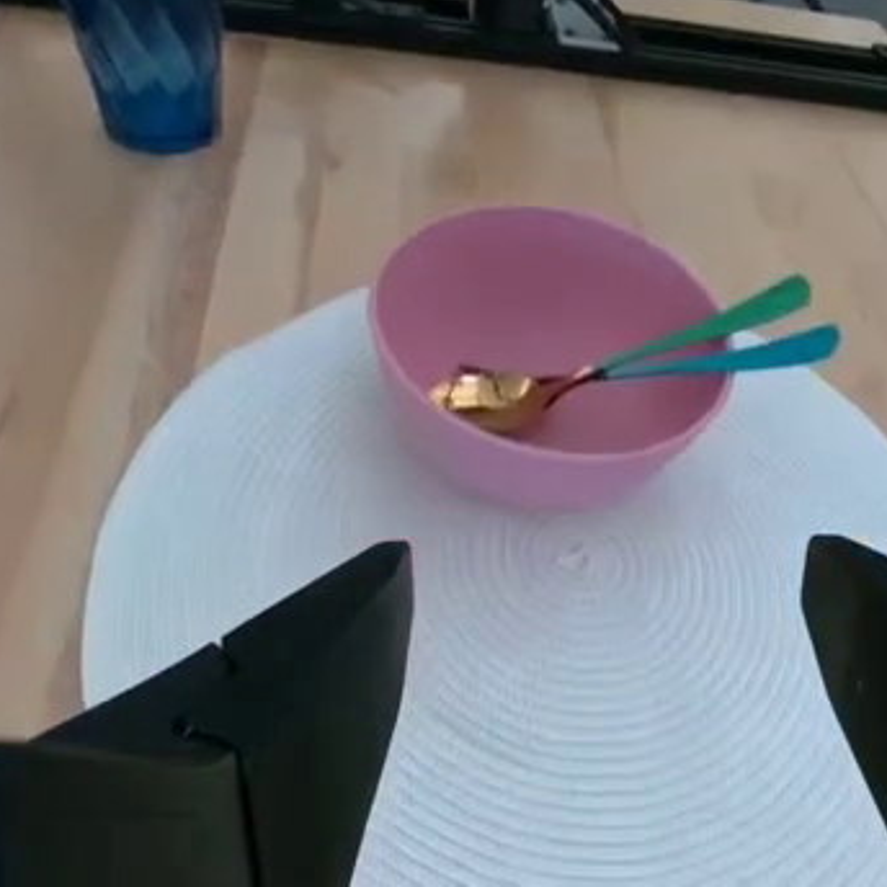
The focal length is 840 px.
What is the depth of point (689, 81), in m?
0.65
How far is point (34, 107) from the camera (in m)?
0.49
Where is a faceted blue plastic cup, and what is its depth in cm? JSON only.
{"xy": [145, 1], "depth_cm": 41.7}
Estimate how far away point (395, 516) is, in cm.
34.7
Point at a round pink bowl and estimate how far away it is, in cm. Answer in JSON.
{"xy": [524, 290], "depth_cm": 39.8}
